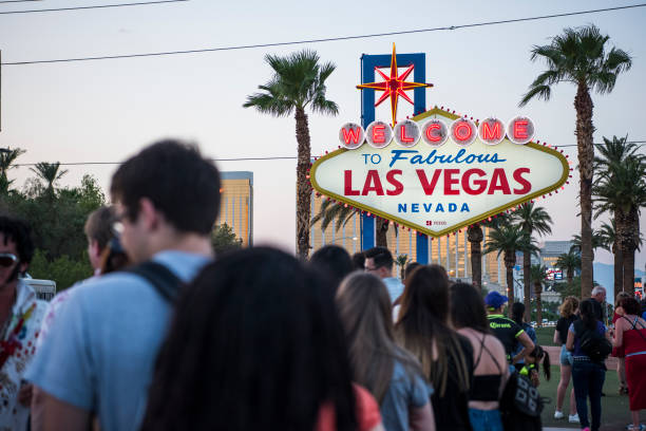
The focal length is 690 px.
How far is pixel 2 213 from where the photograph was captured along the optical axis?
3686 millimetres

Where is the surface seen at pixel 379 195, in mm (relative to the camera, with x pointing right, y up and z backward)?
(1363, 471, -16750)

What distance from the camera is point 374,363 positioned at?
10.1 feet

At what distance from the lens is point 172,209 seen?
76.5 inches

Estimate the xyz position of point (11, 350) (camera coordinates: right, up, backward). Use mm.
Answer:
(-1552, -670, -3453)

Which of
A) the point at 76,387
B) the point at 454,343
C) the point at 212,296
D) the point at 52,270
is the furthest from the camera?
the point at 52,270

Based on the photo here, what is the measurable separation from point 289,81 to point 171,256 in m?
21.9

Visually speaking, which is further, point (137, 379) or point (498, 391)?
point (498, 391)

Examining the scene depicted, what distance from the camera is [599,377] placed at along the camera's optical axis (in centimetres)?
900

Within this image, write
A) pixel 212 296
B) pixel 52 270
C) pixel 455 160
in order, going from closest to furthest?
pixel 212 296
pixel 455 160
pixel 52 270

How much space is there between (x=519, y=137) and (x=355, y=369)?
14.2 meters

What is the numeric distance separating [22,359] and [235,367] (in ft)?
8.42

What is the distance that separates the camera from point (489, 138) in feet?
53.9

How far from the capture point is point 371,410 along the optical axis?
172cm

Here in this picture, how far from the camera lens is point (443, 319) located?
412 centimetres

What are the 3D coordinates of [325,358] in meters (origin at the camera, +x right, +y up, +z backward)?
(0.01, -0.28, -1.35)

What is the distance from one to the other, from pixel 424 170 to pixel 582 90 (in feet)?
30.5

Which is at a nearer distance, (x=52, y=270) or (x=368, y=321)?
(x=368, y=321)

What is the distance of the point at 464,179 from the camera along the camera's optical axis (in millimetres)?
16594

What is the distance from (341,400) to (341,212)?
2713cm

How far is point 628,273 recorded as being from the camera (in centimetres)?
3397

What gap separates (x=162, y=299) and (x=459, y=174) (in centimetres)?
1534

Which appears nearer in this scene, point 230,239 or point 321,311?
point 321,311
